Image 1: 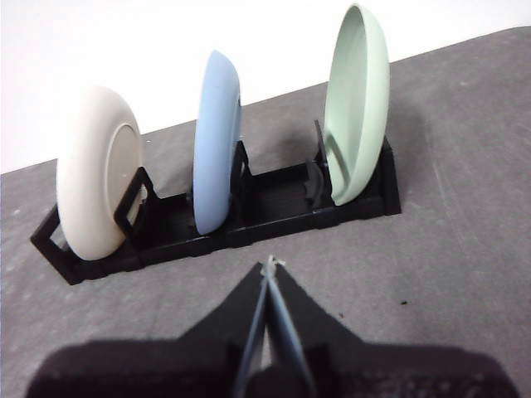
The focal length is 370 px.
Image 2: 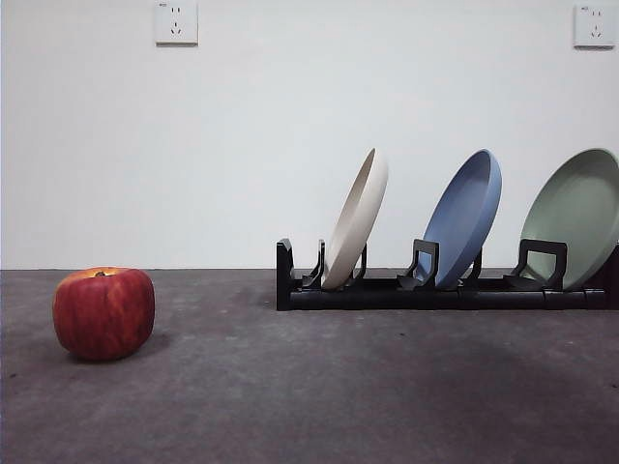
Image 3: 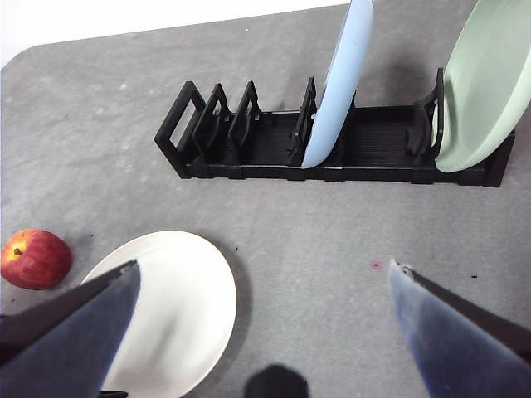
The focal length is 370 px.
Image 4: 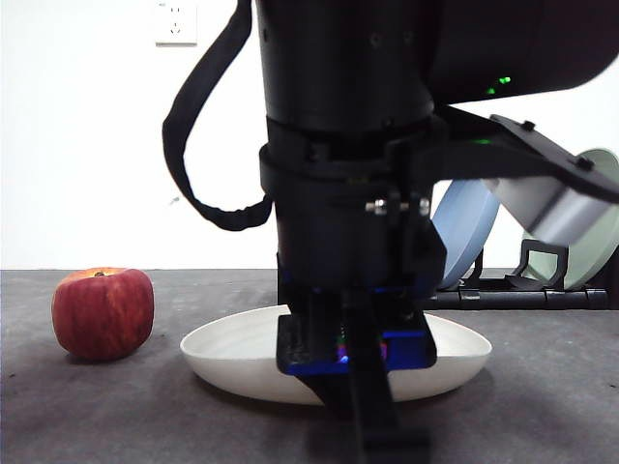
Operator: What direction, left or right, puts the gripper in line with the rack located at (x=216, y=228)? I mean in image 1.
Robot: Left
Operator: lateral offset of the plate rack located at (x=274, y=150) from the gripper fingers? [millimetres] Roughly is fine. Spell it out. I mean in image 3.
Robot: Right four millimetres
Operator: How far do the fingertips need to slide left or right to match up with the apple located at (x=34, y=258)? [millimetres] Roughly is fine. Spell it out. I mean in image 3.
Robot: Left two hundred seventy-two millimetres
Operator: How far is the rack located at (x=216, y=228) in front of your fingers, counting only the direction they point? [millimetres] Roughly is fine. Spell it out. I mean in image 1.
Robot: Two hundred forty-one millimetres
